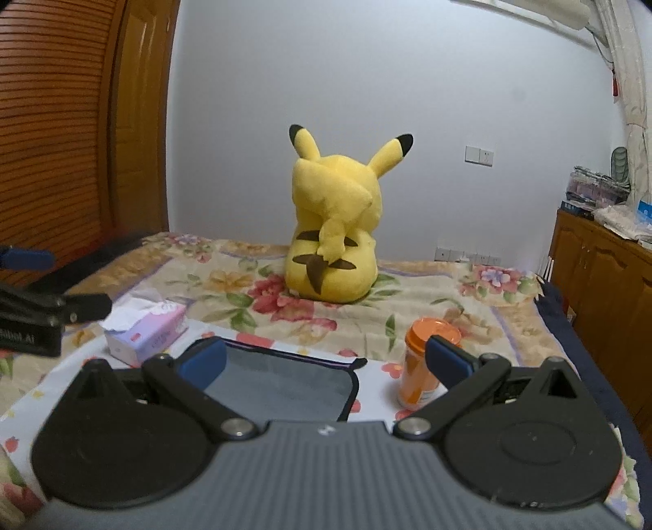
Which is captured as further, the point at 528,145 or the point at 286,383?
the point at 528,145

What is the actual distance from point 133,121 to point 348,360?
70.90 inches

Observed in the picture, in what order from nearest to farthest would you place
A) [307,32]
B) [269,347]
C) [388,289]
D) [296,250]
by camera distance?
[269,347] < [296,250] < [388,289] < [307,32]

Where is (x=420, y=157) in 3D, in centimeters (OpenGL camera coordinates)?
(50.4, 60.8, -151.5)

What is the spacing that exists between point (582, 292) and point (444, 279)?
96.7 centimetres

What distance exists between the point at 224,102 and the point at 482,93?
1517mm

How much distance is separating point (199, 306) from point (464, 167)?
1483mm

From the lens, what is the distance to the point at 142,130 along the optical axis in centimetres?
145.6

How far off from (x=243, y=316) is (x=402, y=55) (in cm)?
155.6

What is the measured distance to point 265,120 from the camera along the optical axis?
5.182ft

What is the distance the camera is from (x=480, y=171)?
147.0 centimetres

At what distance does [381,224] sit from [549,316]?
112.0 cm

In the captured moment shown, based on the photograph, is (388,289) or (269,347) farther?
(388,289)

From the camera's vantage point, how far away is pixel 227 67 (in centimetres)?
148.0

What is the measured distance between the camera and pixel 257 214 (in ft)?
5.919

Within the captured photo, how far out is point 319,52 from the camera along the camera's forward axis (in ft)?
4.528

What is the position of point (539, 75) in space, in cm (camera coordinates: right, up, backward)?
(123.9, 113.8, -115.6)

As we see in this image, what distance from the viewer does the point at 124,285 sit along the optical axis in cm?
67.8

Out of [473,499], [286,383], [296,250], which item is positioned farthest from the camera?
[296,250]

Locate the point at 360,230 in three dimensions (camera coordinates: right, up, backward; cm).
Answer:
(8.0, 9.8, -75.6)

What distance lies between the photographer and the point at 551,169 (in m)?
1.346

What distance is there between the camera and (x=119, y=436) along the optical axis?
44 mm
